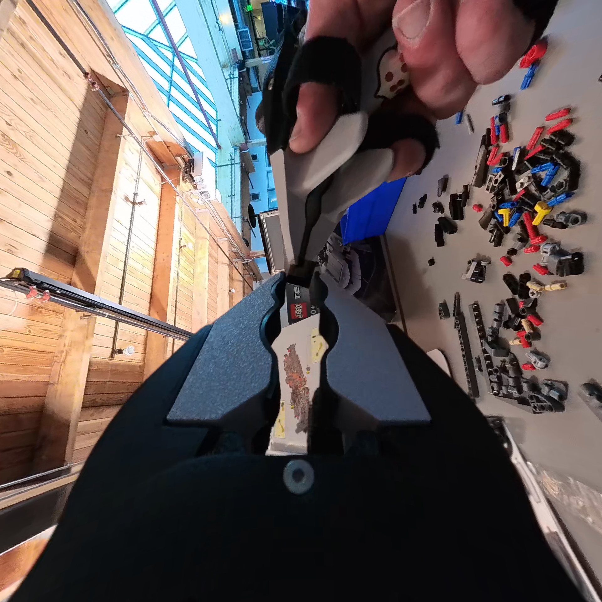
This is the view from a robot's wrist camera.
From the lens, the grey table at 423,293 is about 44 centimeters away.
Relative to the camera, the instruction booklet at 296,374 sits at a depth of 50 centimeters.
Between pixel 61,397 and pixel 58,133, the more distant from the lens is pixel 58,133.
Between pixel 61,353 and pixel 141,277, the lens is nearest to pixel 61,353.
